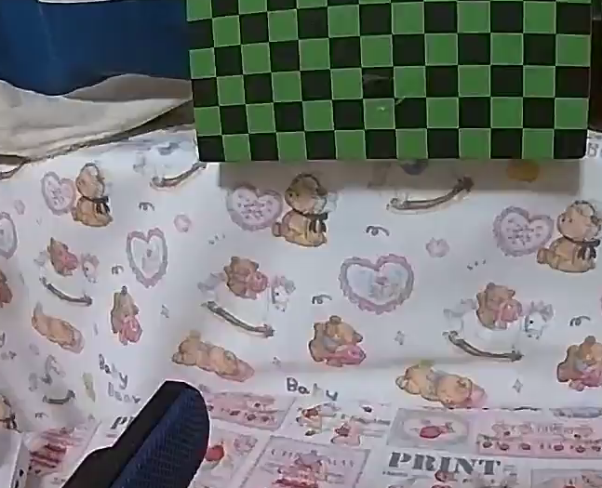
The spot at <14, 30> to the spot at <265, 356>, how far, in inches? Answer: 10.2
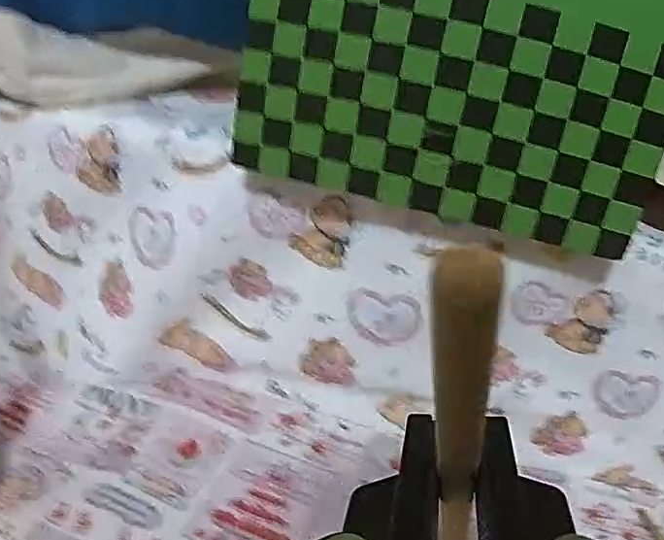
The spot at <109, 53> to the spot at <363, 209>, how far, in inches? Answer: 7.2
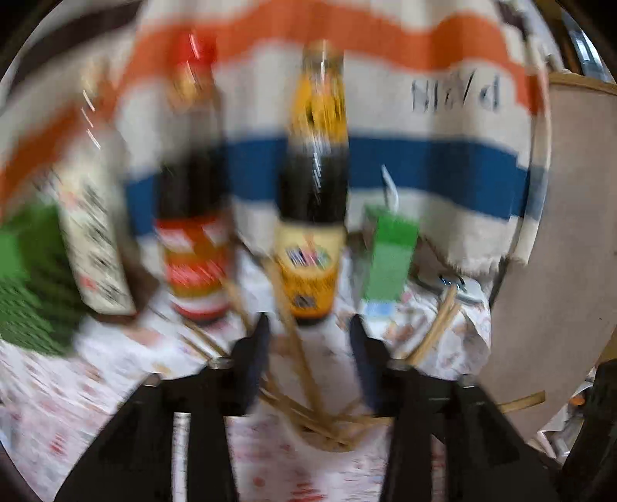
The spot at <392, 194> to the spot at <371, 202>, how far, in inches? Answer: 1.0
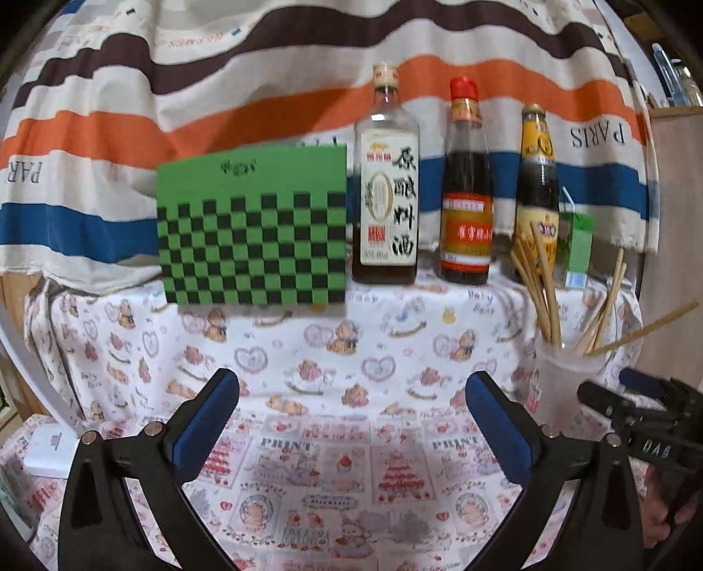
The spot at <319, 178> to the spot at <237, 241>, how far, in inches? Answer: 3.3
